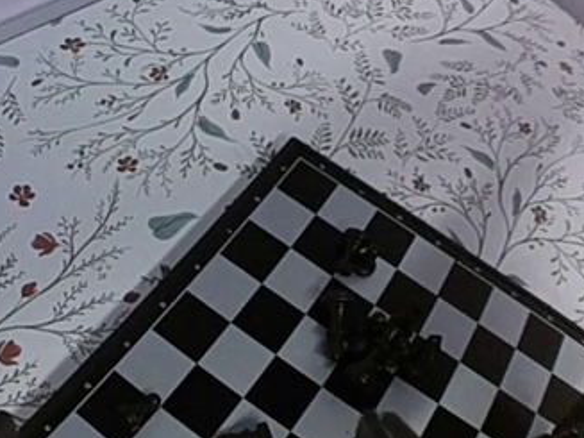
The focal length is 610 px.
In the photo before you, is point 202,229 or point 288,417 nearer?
point 288,417

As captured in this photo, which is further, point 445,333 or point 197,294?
point 445,333

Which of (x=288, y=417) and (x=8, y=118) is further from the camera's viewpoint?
(x=8, y=118)

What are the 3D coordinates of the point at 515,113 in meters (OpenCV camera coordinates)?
(0.203, -0.089, 0.522)

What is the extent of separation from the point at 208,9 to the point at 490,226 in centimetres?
29.5

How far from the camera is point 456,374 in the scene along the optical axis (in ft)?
1.18

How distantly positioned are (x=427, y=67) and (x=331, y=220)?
0.695ft

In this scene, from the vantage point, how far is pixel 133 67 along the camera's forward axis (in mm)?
447

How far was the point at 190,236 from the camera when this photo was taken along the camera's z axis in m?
0.38

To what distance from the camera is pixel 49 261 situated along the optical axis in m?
0.35

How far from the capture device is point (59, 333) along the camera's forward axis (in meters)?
0.33

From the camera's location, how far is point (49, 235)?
0.36 m

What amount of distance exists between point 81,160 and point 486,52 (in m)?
0.39

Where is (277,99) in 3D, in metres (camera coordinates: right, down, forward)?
(-0.010, -0.092, 0.464)

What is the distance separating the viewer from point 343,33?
526 millimetres

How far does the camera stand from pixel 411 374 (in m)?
0.35

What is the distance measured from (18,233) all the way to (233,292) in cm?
13.9

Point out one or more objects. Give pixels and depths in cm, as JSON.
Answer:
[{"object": "board", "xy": [229, 306], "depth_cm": 34.7}]
